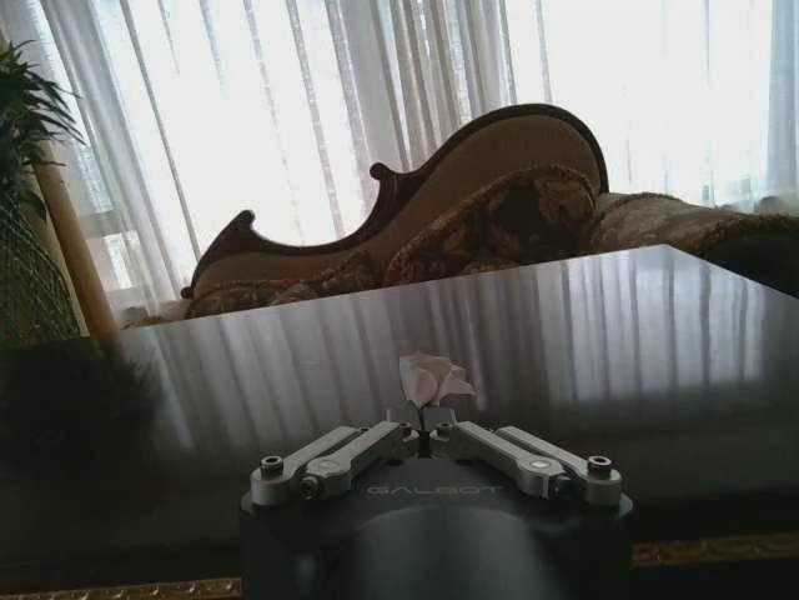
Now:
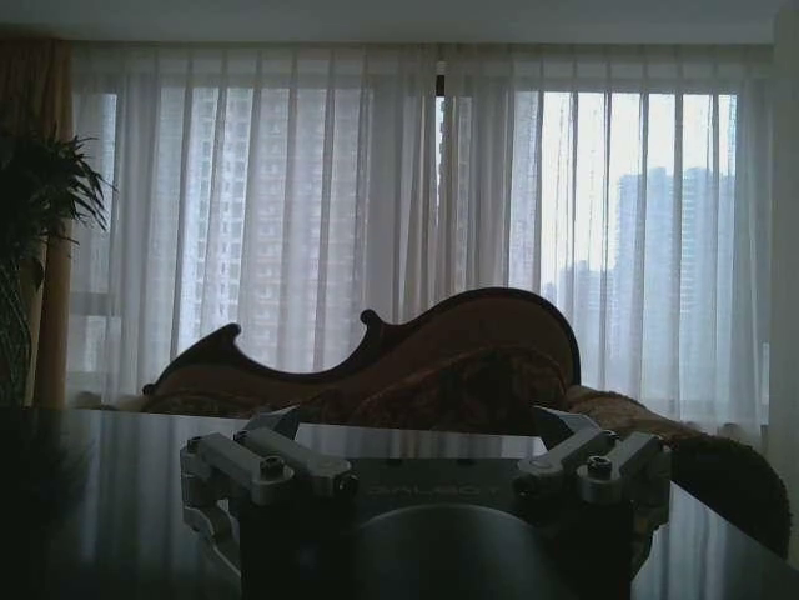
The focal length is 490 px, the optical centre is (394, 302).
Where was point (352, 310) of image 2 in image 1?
[360, 167]
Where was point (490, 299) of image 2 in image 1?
[500, 122]
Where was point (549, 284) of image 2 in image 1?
[562, 89]
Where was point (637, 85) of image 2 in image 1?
out of view
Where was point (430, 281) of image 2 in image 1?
[432, 116]
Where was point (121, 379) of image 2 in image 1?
[158, 288]
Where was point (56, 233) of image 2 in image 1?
[38, 159]
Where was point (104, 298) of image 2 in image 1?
[112, 214]
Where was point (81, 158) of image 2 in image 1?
[27, 68]
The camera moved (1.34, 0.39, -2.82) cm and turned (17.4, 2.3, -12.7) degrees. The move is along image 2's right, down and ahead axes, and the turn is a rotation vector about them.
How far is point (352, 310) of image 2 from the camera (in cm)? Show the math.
Match in image 1: (360, 167)
Lens distortion: small
Corrected for the turn = (360, 167) rotated by (-17.4, -2.3, 12.7) degrees = (355, 312)
Disparity in x = 355 - 352 = 3 px, too small to triangulate
Depth: about 250.7 cm
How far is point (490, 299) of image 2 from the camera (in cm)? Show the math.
Match in image 1: (500, 122)
Lens distortion: small
Corrected for the turn = (500, 122) rotated by (-17.4, -2.3, 12.7) degrees = (493, 301)
Disparity in x = 493 - 490 = 3 px, too small to triangulate
Depth: about 187.1 cm
